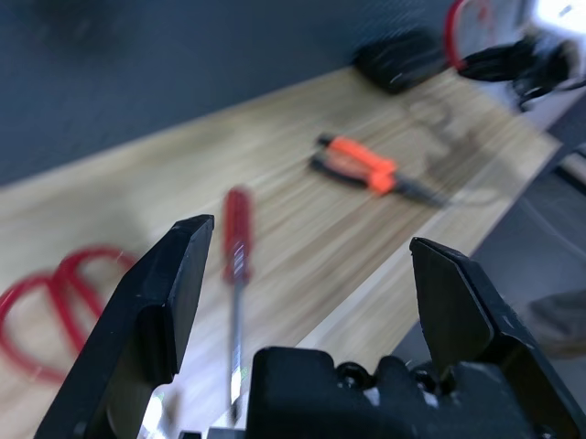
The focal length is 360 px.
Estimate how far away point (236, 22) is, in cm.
33.5
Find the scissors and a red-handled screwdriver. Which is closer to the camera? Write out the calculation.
Scissors: pixel (66, 281), depth ≈ 25.6 cm
Red-handled screwdriver: pixel (236, 208), depth ≈ 31.1 cm
Compare the depths: 25.6 < 31.1
Closer: scissors
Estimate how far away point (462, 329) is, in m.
0.088
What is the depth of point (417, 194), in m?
0.367
